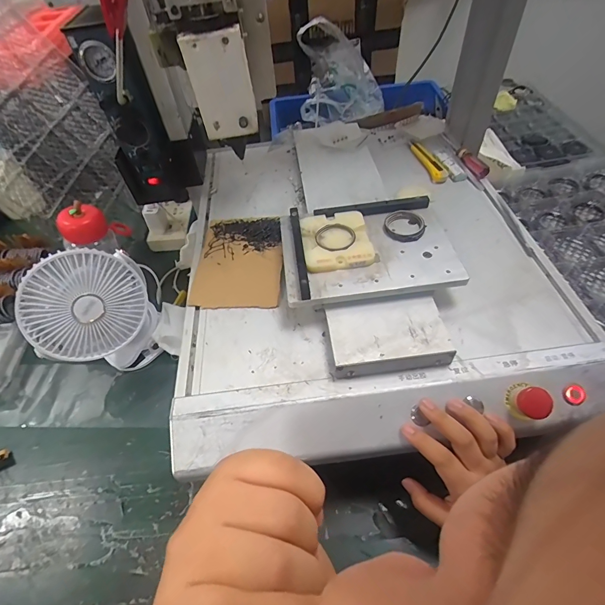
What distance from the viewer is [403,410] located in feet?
1.158

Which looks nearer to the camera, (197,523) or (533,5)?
(197,523)

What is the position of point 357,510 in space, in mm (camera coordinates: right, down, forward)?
(64, 241, 419)

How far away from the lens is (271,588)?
0.124 metres

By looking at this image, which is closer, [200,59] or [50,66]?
[200,59]

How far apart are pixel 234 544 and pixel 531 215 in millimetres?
631

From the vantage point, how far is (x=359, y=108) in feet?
2.821

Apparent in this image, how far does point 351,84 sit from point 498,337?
0.773 metres

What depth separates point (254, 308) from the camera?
0.433 m

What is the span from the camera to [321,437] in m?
0.350

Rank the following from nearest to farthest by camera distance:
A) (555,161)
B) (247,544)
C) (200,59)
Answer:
1. (247,544)
2. (200,59)
3. (555,161)

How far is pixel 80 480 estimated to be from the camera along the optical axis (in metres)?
0.465

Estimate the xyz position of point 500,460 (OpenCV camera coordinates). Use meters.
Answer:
(0.187, 0.150, 0.342)

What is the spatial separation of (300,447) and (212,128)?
1.096 feet

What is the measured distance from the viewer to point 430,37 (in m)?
0.862

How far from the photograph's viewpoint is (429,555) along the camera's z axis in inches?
15.11

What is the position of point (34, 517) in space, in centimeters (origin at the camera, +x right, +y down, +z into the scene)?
(-32.6, 26.2, 43.9)

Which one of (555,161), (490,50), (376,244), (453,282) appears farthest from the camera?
(555,161)

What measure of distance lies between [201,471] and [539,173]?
0.675m

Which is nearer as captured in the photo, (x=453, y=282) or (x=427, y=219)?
(x=453, y=282)

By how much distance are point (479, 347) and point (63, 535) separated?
1.707ft

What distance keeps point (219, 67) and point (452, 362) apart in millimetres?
362

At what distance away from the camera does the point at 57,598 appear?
15.35 inches
